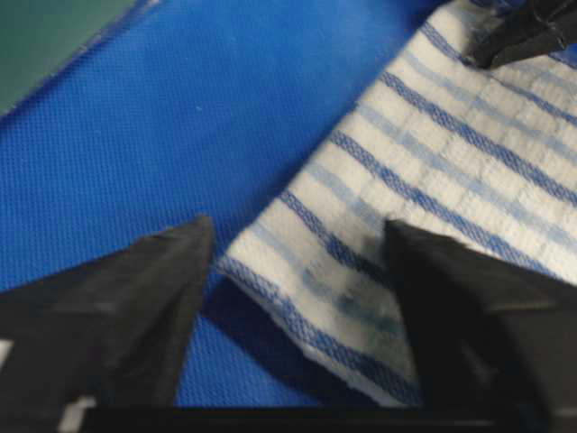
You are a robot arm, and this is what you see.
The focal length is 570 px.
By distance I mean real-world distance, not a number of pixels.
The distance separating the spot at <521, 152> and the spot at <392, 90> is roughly 5 centimetres.
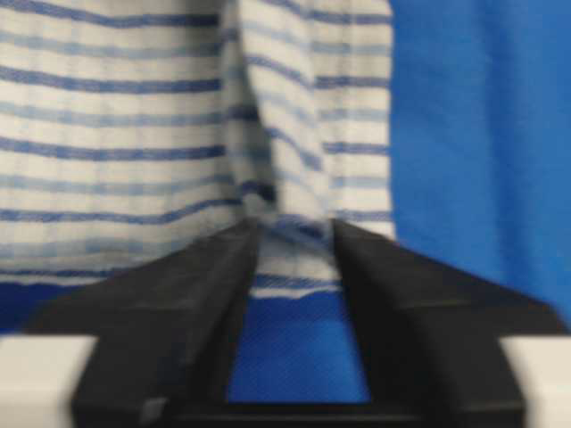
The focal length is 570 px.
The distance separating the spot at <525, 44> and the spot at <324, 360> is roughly 16 centimetres.
